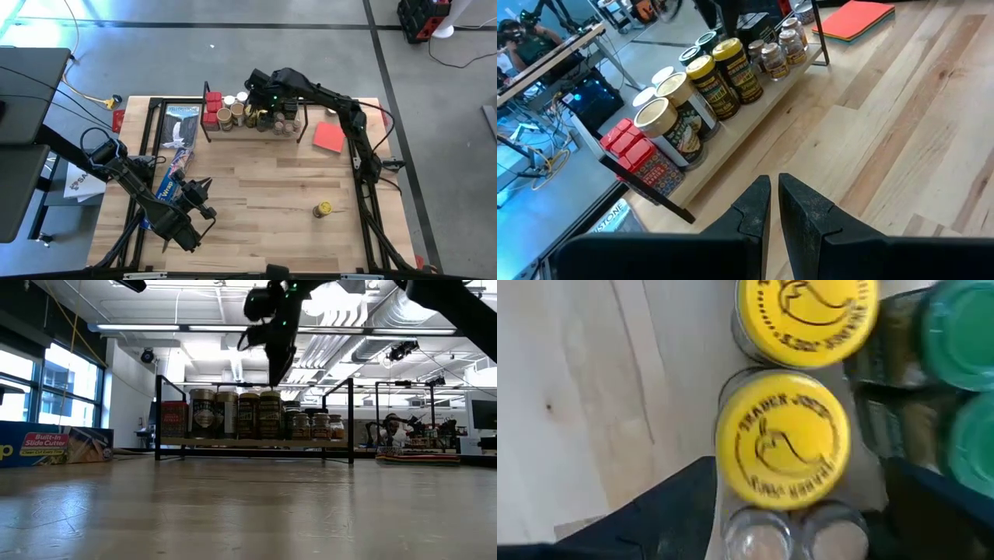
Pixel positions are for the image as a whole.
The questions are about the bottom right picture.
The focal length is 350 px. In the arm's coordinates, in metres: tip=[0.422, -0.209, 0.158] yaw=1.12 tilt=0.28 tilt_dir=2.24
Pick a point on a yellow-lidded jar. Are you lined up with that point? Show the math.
Yellow-lidded jar: at (783, 440)
Going straight down, the gripper lands at: (796, 460)
Gap right in the image ≈ -0.004 m
Gap up in the image ≈ 0.007 m
Image right, in the arm's axes = (cos(yaw), sin(yaw)) = (cos(1.12), sin(1.12)) = (0.436, 0.900)
Image up, in the arm's axes = (-sin(yaw), cos(yaw)) = (-0.900, 0.436)
Move = gap right × image right + gap up × image up = -0.004 × (0.436, 0.900) + 0.007 × (-0.900, 0.436) = (-0.008, -0.001) m
Target = tip + move = (0.422, -0.209) + (-0.008, -0.001) = (0.414, -0.210) m
Distance to move = √((-0.008)² + (-0.001)²) = 0.008 m
Lined up (within 0.02 m)? 0.008 < 0.02, so yes
